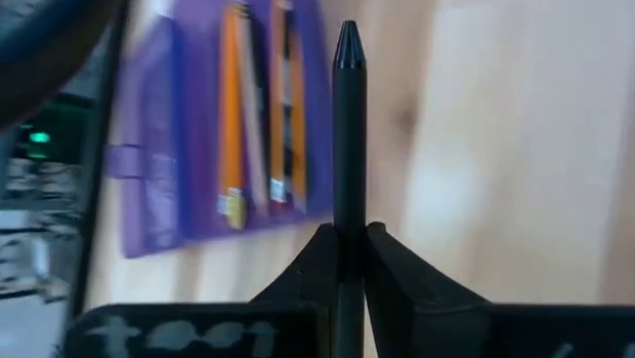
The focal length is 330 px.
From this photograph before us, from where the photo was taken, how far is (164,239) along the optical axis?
1.041 feet

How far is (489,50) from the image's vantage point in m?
0.165

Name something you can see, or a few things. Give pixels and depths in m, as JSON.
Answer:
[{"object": "black pen", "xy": [348, 118], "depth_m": 0.090}]

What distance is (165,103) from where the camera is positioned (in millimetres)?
344

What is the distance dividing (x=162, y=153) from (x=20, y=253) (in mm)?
3257

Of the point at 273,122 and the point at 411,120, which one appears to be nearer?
the point at 411,120

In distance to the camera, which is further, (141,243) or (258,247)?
(141,243)

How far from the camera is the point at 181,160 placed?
0.974ft

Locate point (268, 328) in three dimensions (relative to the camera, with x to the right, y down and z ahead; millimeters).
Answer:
(-5, 16, 35)

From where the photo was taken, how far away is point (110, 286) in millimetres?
390

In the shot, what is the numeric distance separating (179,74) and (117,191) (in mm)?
177

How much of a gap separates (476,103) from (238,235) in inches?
7.61

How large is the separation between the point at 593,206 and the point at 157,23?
1.167ft

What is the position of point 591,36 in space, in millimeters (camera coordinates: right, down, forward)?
(119, -62, 141)

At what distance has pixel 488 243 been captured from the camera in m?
0.159

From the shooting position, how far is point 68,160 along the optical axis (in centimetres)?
229.4

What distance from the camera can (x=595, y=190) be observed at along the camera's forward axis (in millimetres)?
136

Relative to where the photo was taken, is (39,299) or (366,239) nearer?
(366,239)
